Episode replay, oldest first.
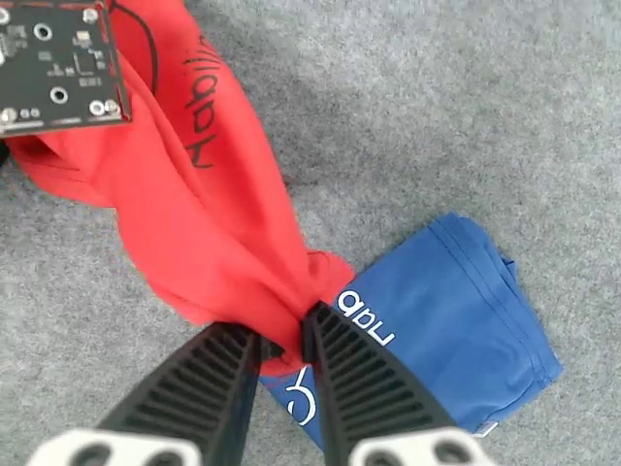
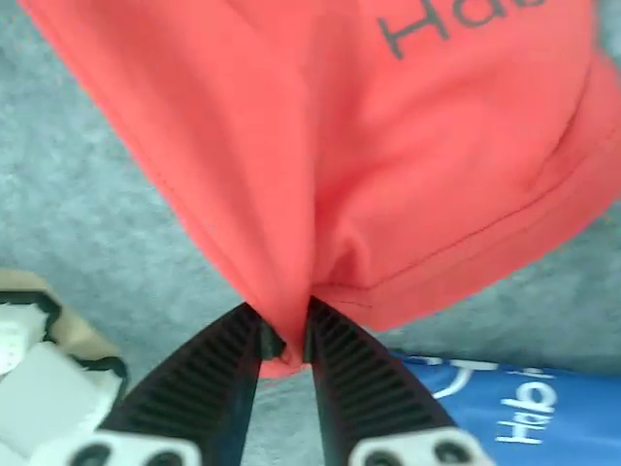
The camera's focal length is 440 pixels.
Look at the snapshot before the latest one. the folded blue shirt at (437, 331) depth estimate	0.278 m.
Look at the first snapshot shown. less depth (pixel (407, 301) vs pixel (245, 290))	Pixel (245, 290).
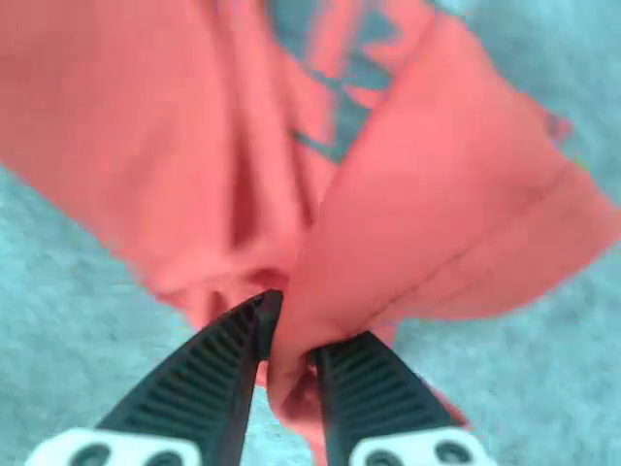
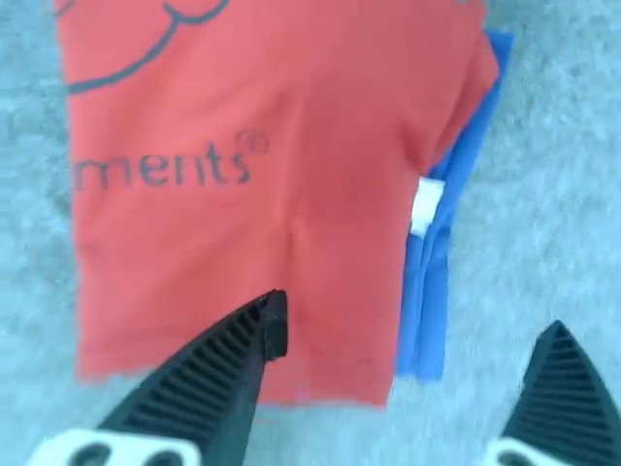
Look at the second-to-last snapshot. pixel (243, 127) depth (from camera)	0.140 m.
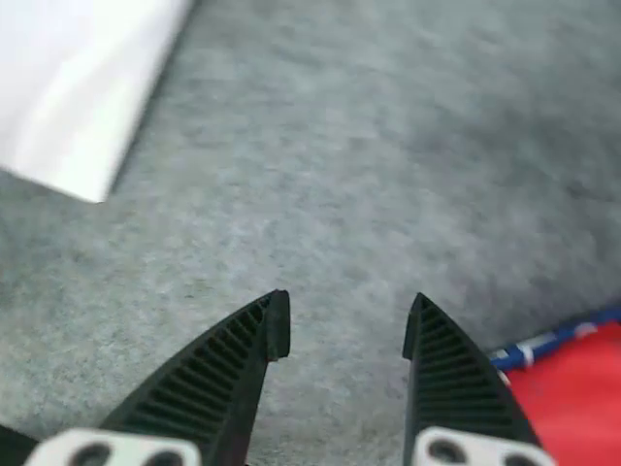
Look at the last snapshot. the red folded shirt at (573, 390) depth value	0.210 m.
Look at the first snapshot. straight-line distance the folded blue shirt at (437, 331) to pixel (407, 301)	0.032 m.
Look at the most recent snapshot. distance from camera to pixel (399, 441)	0.272 m.
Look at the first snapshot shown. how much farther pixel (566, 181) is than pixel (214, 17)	0.061 m.
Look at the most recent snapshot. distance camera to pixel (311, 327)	0.239 m.
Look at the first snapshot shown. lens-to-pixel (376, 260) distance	0.288 m.
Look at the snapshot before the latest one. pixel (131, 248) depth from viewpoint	0.172 m.
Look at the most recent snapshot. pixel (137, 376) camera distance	0.253 m.
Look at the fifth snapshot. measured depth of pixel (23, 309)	0.234 m.
